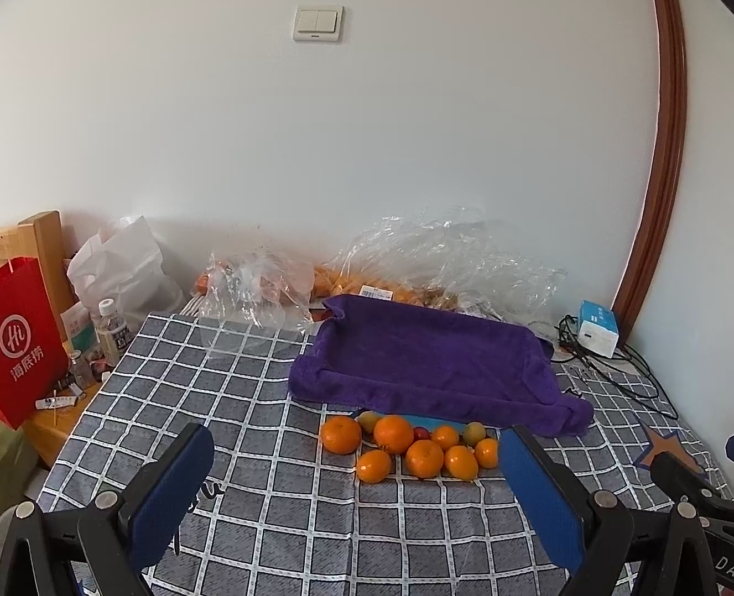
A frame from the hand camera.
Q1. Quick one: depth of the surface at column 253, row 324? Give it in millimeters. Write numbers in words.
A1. four hundred seventy-nine millimetres

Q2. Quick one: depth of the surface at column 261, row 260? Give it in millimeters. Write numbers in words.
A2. five hundred thirty-nine millimetres

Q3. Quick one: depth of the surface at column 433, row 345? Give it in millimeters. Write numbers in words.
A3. five hundred fifteen millimetres

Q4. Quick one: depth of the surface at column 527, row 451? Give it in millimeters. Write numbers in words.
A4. eighty-seven millimetres

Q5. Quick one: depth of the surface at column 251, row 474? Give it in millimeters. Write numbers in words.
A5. two hundred eighty millimetres

